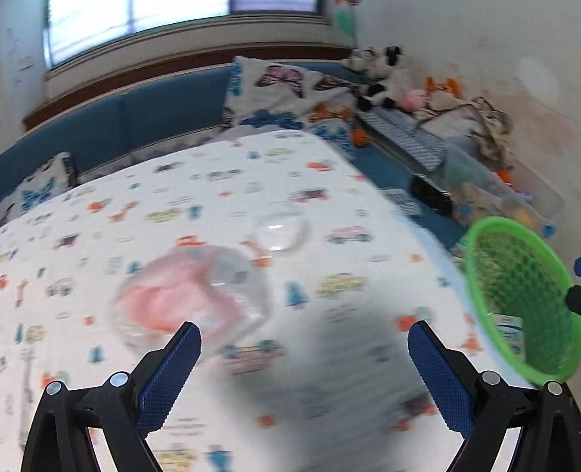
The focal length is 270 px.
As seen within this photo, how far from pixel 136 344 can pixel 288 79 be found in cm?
110.6

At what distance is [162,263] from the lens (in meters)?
0.202

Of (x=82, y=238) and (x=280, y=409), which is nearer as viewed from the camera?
(x=280, y=409)

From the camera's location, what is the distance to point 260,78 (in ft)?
3.121

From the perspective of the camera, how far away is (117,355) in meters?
0.189

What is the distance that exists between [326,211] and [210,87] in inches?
38.28

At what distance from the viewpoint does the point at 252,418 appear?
0.163 metres

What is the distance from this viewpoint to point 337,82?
3.517 feet

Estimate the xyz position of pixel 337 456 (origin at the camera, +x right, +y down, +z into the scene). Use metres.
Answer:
(0.032, 0.159, 0.141)

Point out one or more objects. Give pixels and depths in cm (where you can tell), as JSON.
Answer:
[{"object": "big table", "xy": [260, 199], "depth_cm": 35.0}, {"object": "small clear lid", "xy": [278, 231]}, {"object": "green basket", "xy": [530, 301]}]

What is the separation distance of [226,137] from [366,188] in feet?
2.475

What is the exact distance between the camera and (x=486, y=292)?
405 millimetres

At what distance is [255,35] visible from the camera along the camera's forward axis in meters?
1.410

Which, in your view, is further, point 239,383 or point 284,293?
point 284,293

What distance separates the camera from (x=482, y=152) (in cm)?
76.6

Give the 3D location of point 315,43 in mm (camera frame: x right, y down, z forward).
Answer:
(146, -1293, 1432)

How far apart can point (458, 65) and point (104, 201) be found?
4.170 feet

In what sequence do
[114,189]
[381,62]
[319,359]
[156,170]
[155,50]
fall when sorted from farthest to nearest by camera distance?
[155,50]
[381,62]
[156,170]
[114,189]
[319,359]
